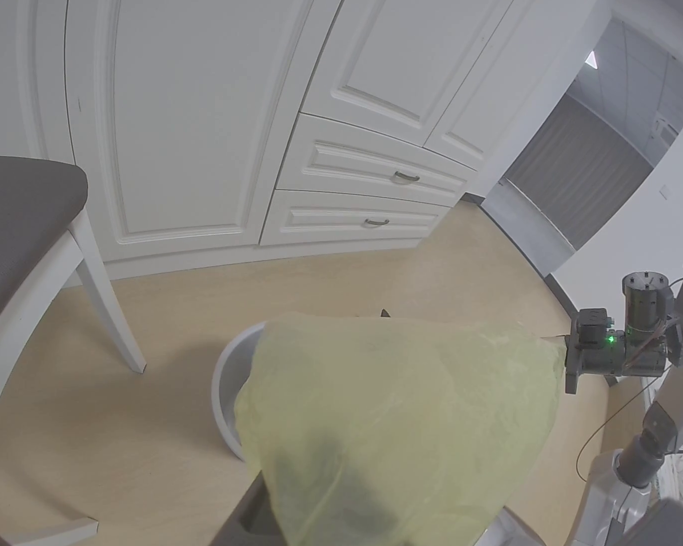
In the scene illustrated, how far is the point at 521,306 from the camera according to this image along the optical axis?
1422 millimetres

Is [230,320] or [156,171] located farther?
[230,320]

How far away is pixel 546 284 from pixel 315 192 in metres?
2.305

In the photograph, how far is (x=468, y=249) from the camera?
5.076ft

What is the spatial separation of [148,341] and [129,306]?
0.367ft

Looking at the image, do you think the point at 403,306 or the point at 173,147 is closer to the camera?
the point at 173,147

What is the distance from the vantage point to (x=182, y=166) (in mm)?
419

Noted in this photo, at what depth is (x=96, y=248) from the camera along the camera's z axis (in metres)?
0.216

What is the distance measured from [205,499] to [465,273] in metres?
1.398

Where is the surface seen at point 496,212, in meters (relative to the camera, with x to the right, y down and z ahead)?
(1.692, -0.675, 2.622)

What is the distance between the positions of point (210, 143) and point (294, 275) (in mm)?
459

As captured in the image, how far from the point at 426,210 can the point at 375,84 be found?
1.928 feet

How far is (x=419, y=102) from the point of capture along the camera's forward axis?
57.4cm

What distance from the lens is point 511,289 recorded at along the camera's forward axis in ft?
4.916

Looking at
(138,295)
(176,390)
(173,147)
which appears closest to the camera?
(173,147)

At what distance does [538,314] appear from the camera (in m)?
1.490

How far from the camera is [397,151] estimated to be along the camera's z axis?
26.33 inches

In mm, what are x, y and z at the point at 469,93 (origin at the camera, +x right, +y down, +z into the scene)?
(360, -495, 610)

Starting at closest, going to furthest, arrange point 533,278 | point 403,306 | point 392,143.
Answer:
point 392,143
point 403,306
point 533,278

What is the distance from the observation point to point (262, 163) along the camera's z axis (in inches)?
20.05

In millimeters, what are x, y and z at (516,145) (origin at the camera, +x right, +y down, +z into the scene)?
(1561, -1142, 1978)

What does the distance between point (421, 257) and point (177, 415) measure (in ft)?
3.681

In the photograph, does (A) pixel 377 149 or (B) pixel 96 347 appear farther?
(A) pixel 377 149
